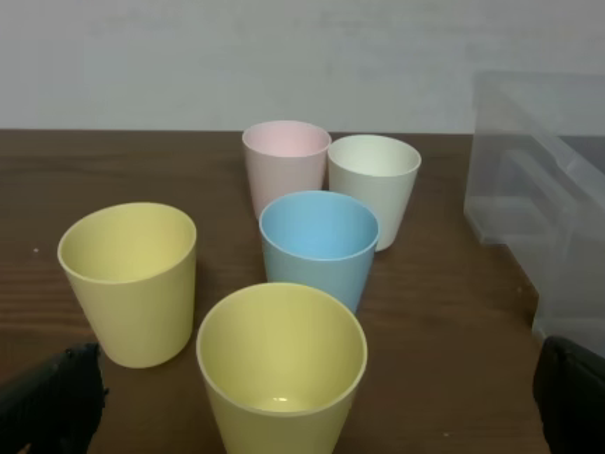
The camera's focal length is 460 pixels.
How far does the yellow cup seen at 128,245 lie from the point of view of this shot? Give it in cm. 29.3 cm
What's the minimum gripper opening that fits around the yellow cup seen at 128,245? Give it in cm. 6.5 cm
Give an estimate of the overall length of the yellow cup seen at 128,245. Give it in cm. 10.0 cm
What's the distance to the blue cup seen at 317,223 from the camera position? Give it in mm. 321 mm
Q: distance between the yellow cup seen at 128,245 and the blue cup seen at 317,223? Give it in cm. 12.6 cm
